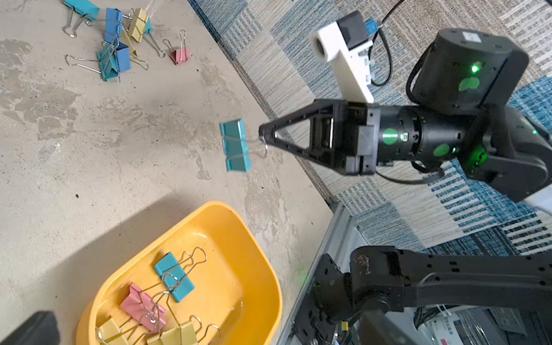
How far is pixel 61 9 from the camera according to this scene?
1.385 feet

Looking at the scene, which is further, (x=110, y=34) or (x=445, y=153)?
(x=110, y=34)

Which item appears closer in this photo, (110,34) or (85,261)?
(85,261)

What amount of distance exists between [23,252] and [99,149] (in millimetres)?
149

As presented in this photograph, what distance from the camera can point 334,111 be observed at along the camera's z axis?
0.342m

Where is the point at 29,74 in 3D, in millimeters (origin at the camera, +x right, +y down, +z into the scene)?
(-312, -116, 339)

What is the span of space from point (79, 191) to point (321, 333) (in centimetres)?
42.0

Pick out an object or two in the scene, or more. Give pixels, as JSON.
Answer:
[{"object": "held clip", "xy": [235, 146]}]

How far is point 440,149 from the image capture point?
0.362 meters

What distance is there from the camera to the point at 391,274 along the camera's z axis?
53.1 cm

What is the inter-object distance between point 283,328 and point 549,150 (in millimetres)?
371

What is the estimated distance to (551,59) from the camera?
619mm

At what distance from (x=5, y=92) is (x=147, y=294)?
0.278m

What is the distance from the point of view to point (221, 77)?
2.285ft

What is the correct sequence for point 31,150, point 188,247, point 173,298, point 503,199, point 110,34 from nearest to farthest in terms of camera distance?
point 31,150, point 173,298, point 188,247, point 110,34, point 503,199

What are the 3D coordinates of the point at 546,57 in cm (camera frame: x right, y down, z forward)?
(43.8, -18.4, 62.0)

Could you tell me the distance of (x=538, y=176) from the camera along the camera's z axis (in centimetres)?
36.2

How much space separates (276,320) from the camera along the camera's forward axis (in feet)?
1.311
